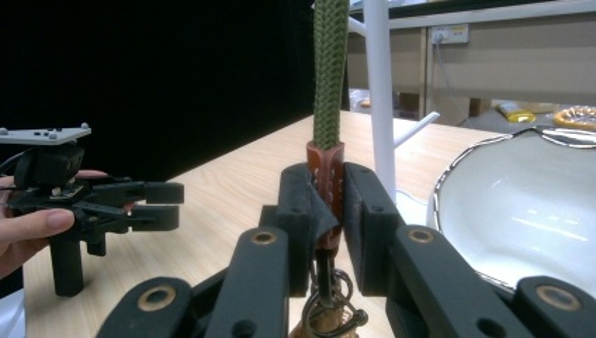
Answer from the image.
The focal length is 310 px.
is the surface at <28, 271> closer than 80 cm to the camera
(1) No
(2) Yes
(2)
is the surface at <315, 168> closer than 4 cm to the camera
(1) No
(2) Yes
(1)
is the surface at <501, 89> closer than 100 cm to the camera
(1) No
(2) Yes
(1)
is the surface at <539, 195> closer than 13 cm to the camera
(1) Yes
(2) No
(2)
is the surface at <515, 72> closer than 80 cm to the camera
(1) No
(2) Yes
(1)
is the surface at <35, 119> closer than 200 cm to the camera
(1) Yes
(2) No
(1)
